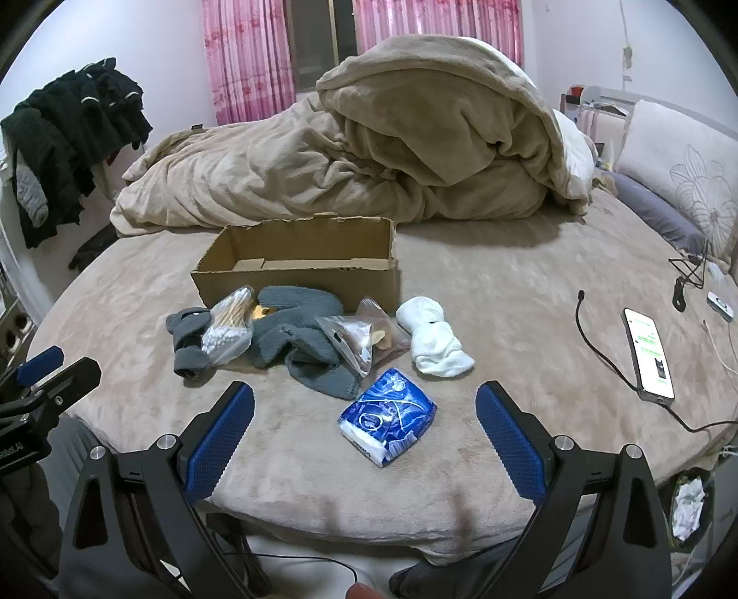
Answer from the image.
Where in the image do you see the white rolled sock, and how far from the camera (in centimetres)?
(436, 341), 26.5 centimeters
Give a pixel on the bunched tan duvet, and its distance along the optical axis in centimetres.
(369, 152), 44.3 centimeters
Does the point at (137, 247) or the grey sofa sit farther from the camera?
The camera can't see the grey sofa from here.
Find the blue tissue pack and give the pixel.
(388, 417)
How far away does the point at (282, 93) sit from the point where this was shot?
The point at (282, 93) sits about 209.1 centimeters away.
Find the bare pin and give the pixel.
There isn't a bare pin in this view.
